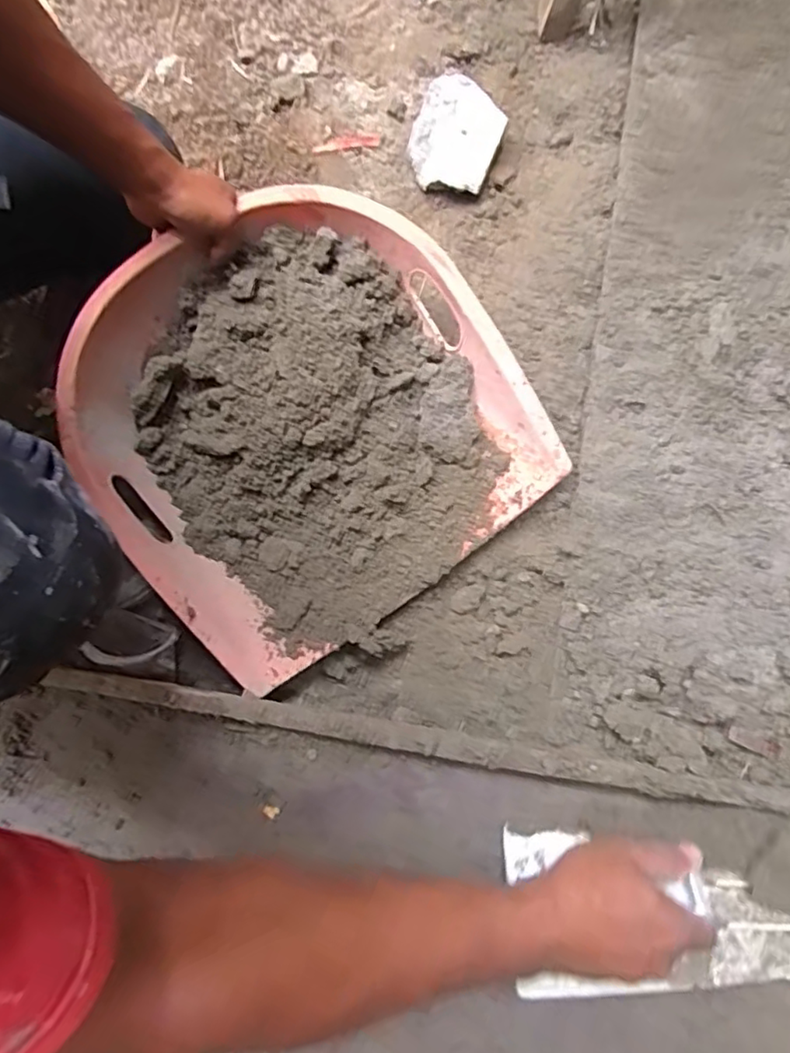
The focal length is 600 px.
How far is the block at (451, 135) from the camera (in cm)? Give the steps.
Edge pixels: (469, 78), (424, 191)
Physical size ≈ 14.6 cm
Size in pixels = √((469 − 424)² + (191 − 78)²) = 122 px
Distance from the camera = focal length × physical size / size in pixels = 600 × 14.6 / 122 = 71.8 cm
